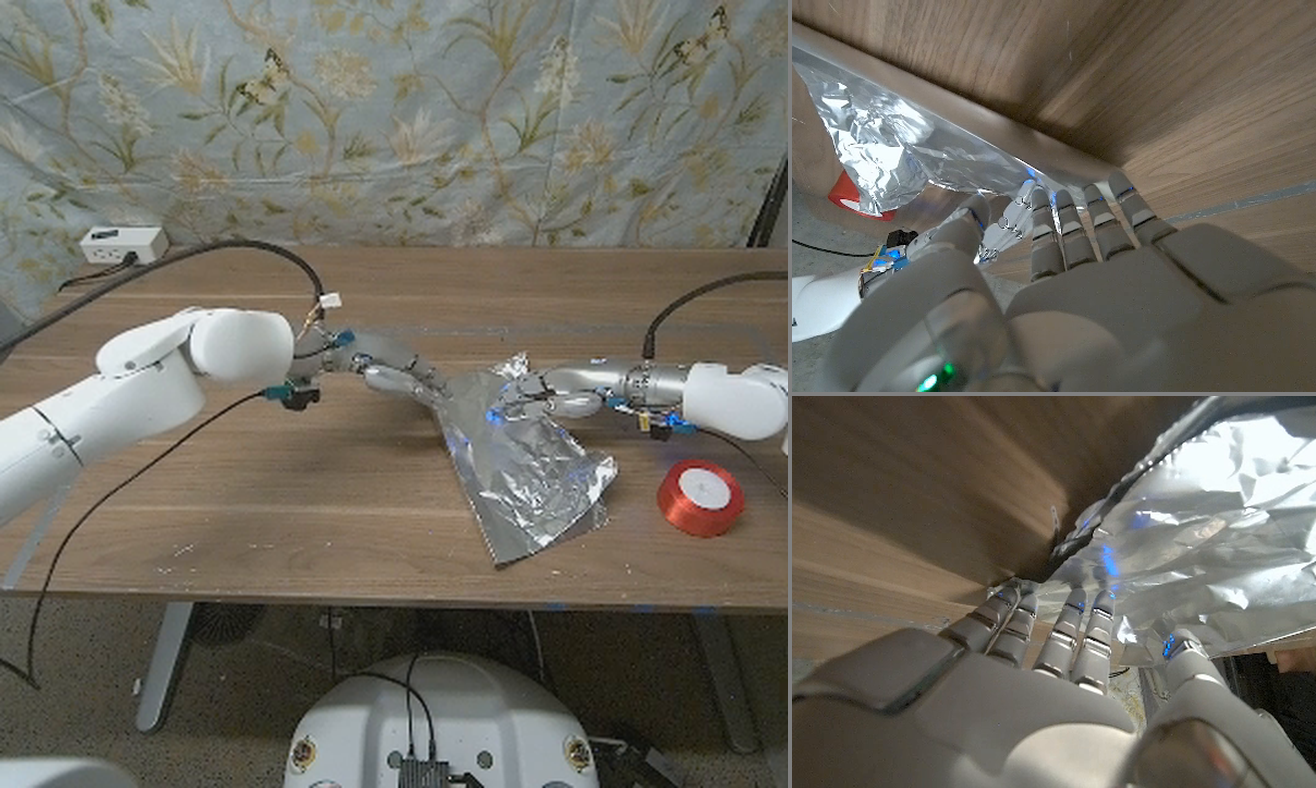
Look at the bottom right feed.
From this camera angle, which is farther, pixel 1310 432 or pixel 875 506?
pixel 875 506

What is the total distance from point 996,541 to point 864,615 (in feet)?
0.562

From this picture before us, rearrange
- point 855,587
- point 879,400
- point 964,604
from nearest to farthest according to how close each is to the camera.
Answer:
point 879,400, point 855,587, point 964,604

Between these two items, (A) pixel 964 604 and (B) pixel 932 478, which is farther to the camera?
(A) pixel 964 604

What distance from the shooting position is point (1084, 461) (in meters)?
0.097

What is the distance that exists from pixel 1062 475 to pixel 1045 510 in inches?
0.81

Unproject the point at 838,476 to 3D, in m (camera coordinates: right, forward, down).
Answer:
(-0.074, 0.099, -0.036)

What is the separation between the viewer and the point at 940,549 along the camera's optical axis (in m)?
0.145

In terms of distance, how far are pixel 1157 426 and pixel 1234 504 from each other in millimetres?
46

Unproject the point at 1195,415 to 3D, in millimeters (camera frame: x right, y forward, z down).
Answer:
(42, 82, -48)

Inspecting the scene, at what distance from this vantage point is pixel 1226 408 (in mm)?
80

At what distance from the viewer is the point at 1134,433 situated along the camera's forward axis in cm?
8.7

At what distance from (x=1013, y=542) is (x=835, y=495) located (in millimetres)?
71

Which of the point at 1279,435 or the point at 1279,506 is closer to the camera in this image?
the point at 1279,435

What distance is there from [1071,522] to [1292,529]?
0.096 m

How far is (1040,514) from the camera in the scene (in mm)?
122

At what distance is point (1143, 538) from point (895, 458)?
0.319ft

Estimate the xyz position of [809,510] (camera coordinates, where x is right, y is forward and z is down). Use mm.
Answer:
(-97, 114, -30)

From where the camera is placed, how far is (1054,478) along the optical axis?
103 millimetres

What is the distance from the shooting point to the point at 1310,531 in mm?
114

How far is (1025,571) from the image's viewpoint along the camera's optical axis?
0.571 ft

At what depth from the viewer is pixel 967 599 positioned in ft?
0.706

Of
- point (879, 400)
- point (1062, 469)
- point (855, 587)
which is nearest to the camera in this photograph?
point (879, 400)
